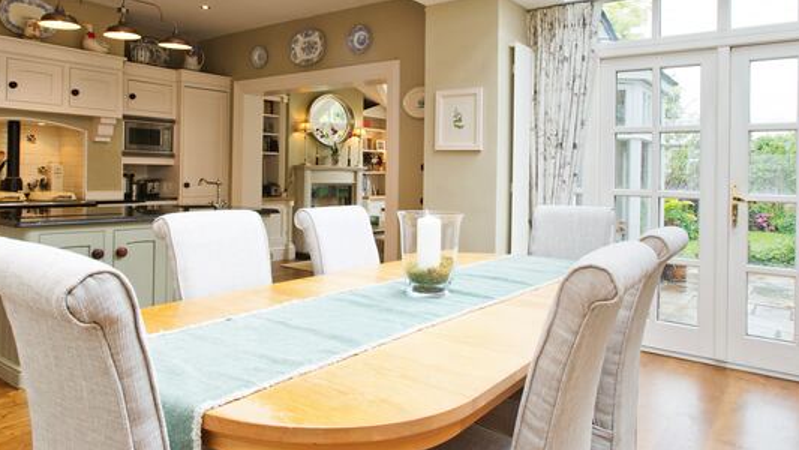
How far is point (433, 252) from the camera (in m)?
1.82
